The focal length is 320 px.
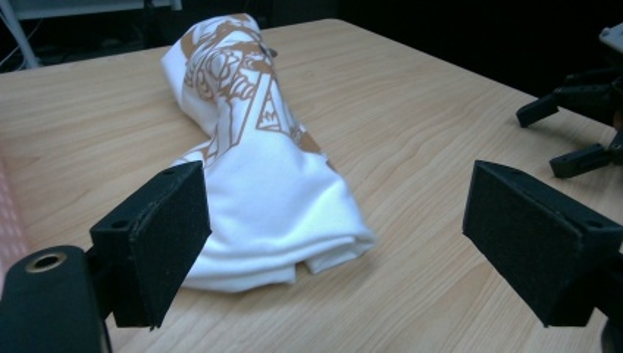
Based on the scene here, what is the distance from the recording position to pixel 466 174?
0.990 feet

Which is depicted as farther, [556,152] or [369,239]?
[556,152]

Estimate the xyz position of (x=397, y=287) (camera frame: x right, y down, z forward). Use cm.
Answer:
(5.5, 7.1, 20.4)

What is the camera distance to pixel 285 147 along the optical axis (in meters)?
0.20

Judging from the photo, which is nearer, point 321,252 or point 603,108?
point 321,252

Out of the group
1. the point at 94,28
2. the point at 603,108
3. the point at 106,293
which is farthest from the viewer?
the point at 94,28

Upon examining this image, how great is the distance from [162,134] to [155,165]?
0.146 ft

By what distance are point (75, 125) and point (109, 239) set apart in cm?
30.3

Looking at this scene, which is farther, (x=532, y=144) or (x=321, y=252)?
(x=532, y=144)

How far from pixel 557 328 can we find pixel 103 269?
0.801 ft

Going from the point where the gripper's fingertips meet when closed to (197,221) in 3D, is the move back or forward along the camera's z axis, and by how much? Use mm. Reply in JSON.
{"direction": "back", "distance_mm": 22}

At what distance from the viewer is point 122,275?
0.07 m

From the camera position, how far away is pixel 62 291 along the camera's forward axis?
0.177 feet

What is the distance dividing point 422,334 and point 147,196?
0.563ft

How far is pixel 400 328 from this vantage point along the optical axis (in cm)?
18.4

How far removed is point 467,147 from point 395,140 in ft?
0.26

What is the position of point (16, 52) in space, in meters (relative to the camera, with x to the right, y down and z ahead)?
(-1.521, -0.642, 1.637)

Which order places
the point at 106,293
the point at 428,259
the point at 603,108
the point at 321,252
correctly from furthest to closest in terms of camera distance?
1. the point at 603,108
2. the point at 428,259
3. the point at 321,252
4. the point at 106,293

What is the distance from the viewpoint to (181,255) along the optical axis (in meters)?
0.08

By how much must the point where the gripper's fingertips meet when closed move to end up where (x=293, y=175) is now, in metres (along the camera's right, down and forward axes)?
(-0.021, -0.008, 0.083)

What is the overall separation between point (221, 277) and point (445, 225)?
17.2cm

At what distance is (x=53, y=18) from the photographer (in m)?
1.78

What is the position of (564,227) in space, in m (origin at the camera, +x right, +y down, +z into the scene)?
(0.053, 0.011, 0.066)

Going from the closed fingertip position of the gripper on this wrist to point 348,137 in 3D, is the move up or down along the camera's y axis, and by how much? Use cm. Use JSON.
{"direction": "up", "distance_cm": 4.8}

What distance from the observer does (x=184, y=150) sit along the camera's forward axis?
285 millimetres

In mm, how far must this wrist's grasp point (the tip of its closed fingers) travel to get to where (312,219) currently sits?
83

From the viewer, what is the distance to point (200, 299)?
0.606 ft
